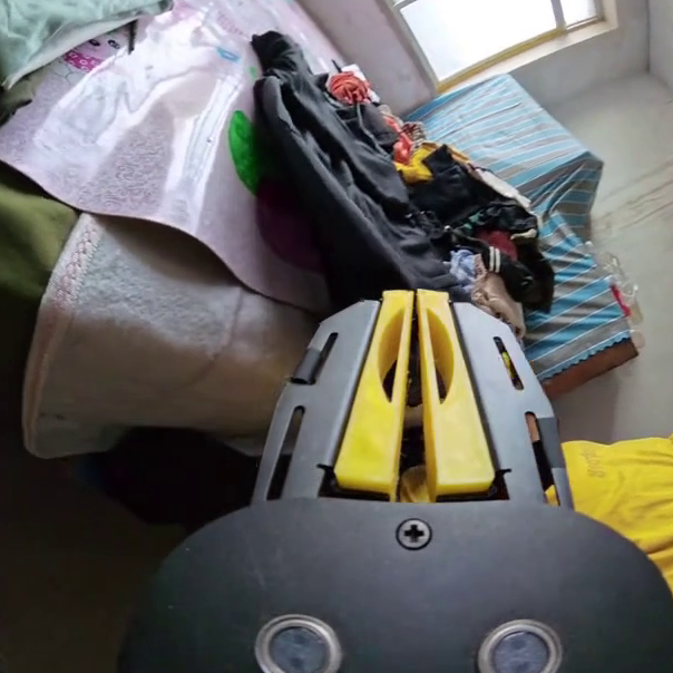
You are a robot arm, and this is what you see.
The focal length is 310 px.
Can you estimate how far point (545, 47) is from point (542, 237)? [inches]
92.5 inches
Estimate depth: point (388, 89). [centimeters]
237.8 centimeters
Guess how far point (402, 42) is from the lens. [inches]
77.5 inches
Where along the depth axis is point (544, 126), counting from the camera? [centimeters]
168.8 centimeters
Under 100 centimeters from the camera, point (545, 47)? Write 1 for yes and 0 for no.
0
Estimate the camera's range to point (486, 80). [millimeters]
2122 millimeters
